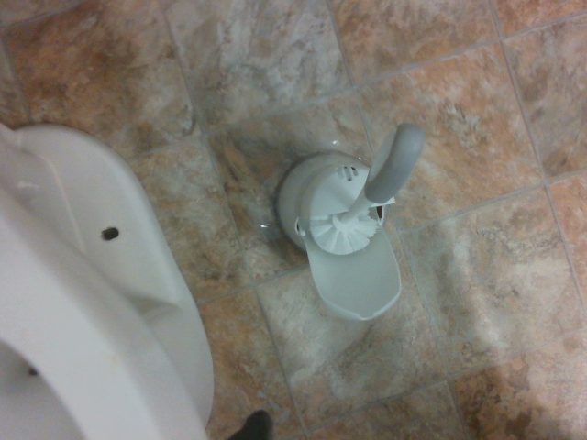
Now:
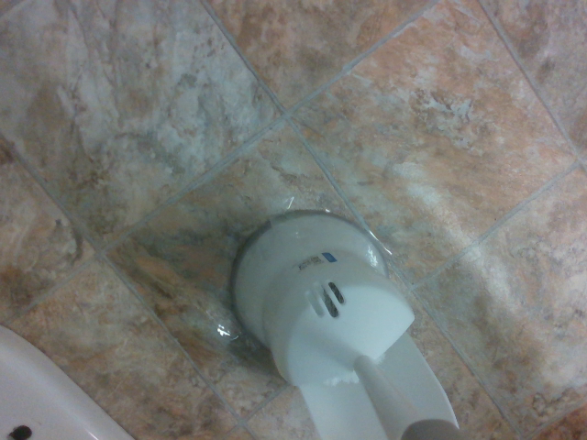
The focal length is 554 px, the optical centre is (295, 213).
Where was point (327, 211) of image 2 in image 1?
[360, 159]
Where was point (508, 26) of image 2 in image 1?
[520, 78]
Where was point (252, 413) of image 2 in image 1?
[263, 281]
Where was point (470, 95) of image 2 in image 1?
[481, 114]
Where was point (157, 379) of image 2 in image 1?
[209, 233]
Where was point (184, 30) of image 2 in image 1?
[309, 13]
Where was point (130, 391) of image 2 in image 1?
[190, 235]
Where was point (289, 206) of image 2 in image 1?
[335, 147]
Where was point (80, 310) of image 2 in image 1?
[178, 167]
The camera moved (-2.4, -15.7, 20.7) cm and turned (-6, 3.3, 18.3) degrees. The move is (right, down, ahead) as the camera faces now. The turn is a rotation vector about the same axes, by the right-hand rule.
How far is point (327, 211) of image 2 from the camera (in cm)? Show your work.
In image 1: (360, 159)
Lens distortion: small
Without the rotation = (360, 159) rotated by (6, -3.3, -18.3) degrees = (299, 88)
Parallax in y = 88 - 211 = -123 px
Pixels from centre = 88 - 213 = -125 px
Depth = (focal length * move down - pixels from centre * move ahead) / parallax = (554 * (-15.7) - (-125) * 20.7) / (-123) = (-8697.8 - (-2587.5)) / (-123) = -6110.3 / (-123) = 49.7 cm
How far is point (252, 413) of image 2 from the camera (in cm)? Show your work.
In image 1: (263, 281)
Lens distortion: small
Without the rotation = (263, 281) rotated by (6, -3.3, -18.3) degrees = (246, 235)
Parallax in y = 235 - 413 = -178 px
Pixels from centre = 235 - 213 = 22 px
Depth = (focal length * move down - pixels from centre * move ahead) / parallax = (554 * (-15.7) - 22 * 20.7) / (-178) = (-8697.8 - 455.4) / (-178) = -9153.2 / (-178) = 51.4 cm
